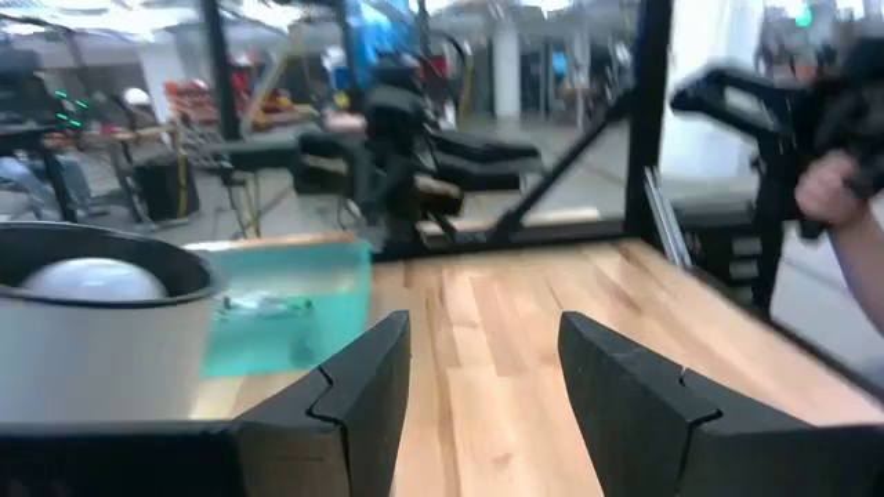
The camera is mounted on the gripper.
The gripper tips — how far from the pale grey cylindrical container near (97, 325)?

152 mm.

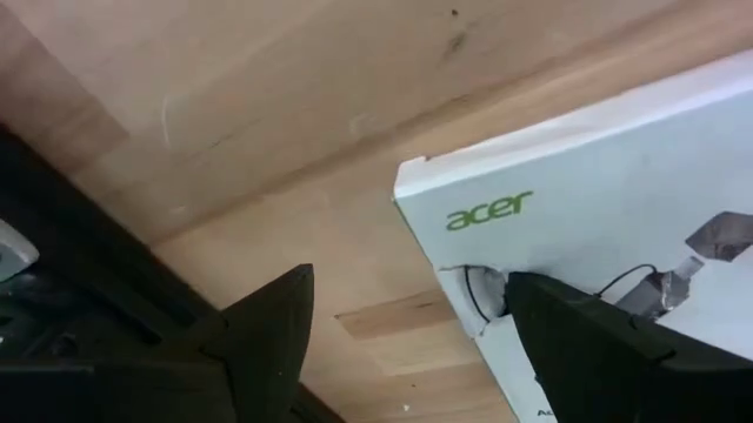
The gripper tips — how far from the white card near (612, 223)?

52 mm.

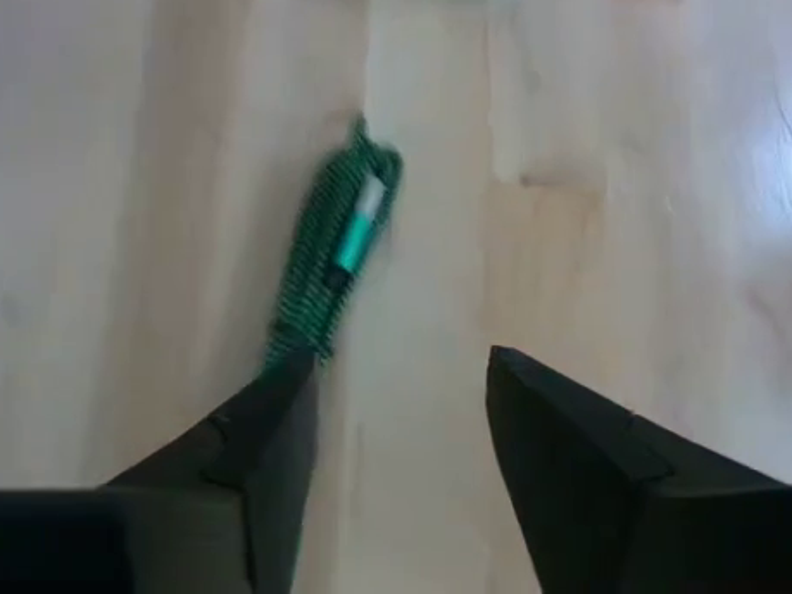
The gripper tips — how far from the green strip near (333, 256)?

60 mm.

